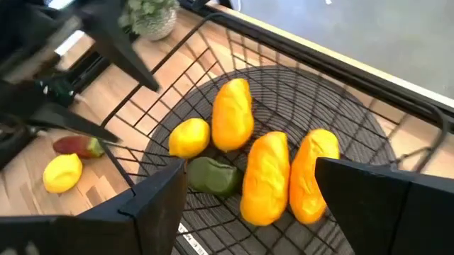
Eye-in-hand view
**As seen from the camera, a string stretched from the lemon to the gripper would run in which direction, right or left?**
right

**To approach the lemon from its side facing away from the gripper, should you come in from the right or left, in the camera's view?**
left

